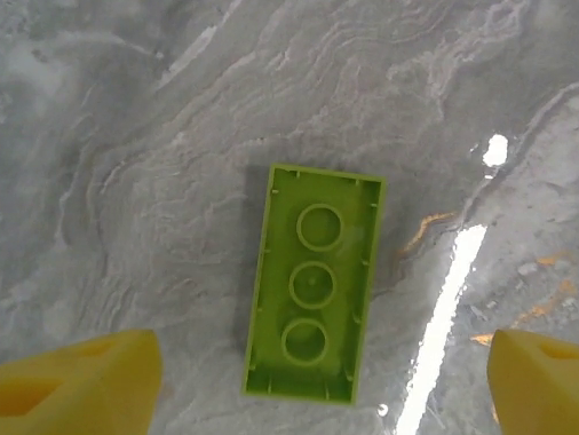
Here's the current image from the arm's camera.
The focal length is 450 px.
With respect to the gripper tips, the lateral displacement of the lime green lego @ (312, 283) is 0.3 cm to the left.
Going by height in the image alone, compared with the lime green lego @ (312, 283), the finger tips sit lower.
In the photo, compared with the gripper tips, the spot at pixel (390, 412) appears lower.
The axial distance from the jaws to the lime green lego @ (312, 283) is 3.3 cm.
